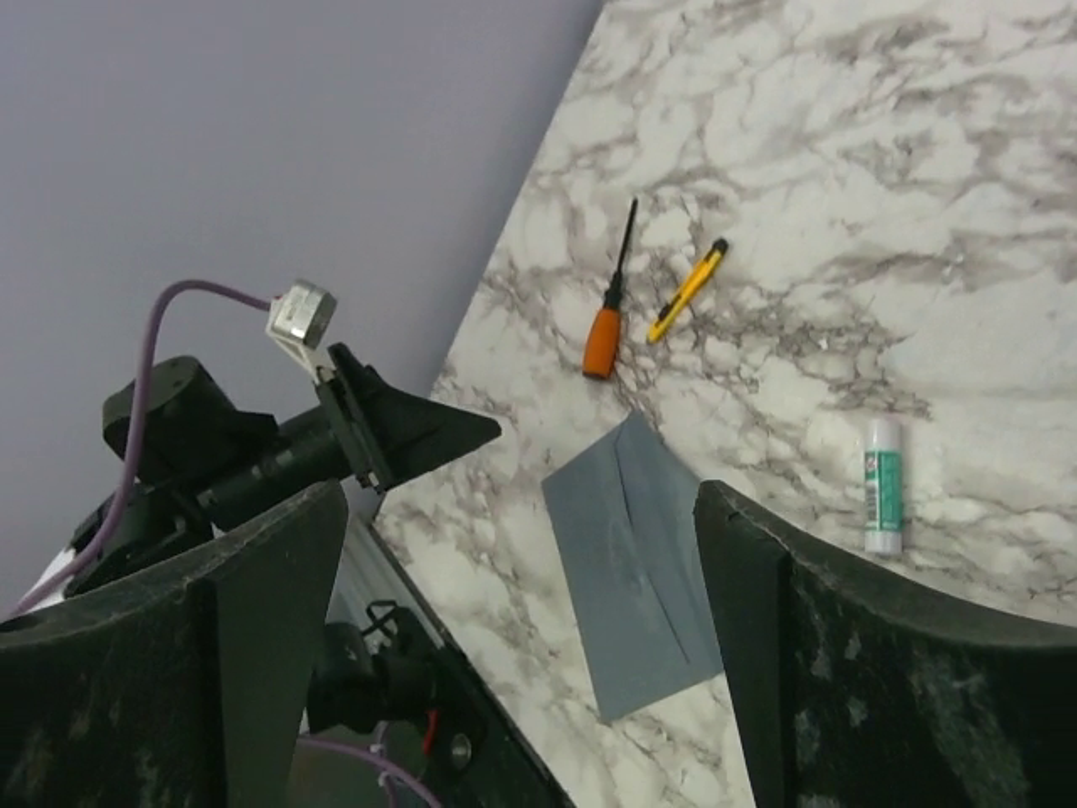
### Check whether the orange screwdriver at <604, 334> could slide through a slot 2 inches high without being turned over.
yes

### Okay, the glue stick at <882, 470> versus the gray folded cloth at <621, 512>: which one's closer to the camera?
glue stick

